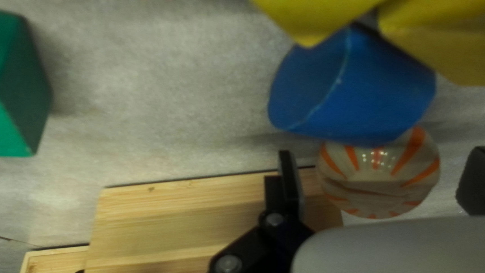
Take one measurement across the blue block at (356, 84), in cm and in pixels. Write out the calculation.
Actual size ≈ 5.2 cm
Edges: (279, 68), (432, 100)
Size in the image = √((432 − 279)² + (100 − 68)²) = 156 px
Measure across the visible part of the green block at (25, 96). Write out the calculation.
Actual size ≈ 4.5 cm
Edges: (25, 20), (25, 156)
Size in the image = 156 − 20 = 136 px
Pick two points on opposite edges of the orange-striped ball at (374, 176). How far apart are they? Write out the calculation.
Actual size ≈ 5.2 cm
Edges: (321, 186), (439, 165)
Size in the image = √((439 − 321)² + (186 − 165)²) = 120 px
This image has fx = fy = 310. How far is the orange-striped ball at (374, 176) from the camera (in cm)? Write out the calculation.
Distance = focal length × actual size / size in the image = 310 × 5.2 / 120 = 13.4 cm
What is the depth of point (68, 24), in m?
0.09
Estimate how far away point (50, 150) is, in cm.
15.9
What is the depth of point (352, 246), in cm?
7.6
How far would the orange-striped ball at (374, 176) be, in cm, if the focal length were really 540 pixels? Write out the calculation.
Distance = focal length × actual size / size in the image = 540 × 5.2 / 120 = 23.4 cm
